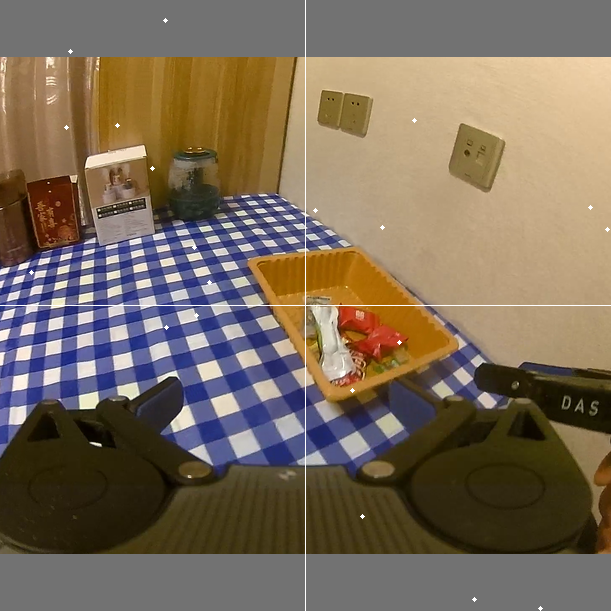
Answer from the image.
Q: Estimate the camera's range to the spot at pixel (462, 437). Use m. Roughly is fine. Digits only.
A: 0.08
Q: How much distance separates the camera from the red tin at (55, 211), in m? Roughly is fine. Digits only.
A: 0.48
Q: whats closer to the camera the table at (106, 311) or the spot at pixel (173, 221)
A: table at (106, 311)
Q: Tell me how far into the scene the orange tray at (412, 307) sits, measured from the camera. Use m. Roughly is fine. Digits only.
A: 0.45
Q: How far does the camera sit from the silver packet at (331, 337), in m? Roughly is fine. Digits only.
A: 0.41
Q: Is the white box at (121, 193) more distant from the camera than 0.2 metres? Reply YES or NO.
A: YES
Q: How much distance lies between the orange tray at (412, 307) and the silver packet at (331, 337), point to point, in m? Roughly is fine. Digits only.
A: 0.14
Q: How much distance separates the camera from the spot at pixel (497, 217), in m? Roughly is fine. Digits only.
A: 0.40
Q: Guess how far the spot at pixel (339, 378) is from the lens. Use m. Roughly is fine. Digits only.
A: 0.38
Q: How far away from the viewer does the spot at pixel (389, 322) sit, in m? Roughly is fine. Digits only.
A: 0.49
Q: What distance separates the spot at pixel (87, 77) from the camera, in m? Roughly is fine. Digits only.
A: 0.88
